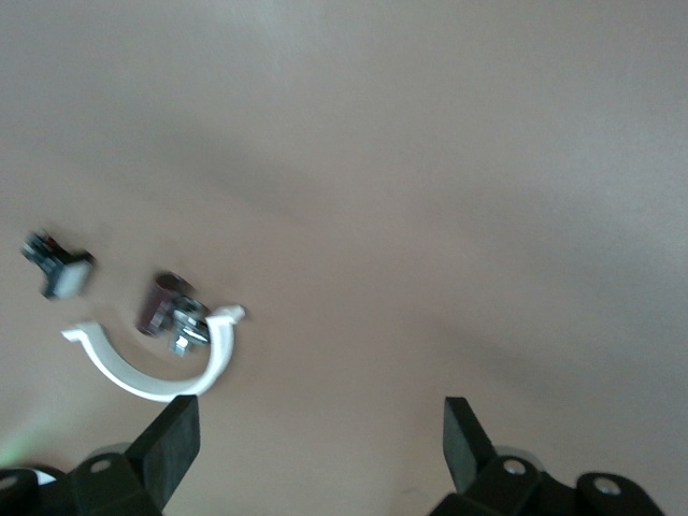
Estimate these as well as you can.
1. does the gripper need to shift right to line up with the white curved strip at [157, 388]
No.
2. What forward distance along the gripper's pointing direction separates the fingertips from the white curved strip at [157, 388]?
27.8 cm or so.
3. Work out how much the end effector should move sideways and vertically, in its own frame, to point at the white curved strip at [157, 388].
Go 19.7 cm to the left and 10.0 cm down.
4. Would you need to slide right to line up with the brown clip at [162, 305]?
No.
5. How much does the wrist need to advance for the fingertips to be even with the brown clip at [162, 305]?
Looks like 23.3 cm.
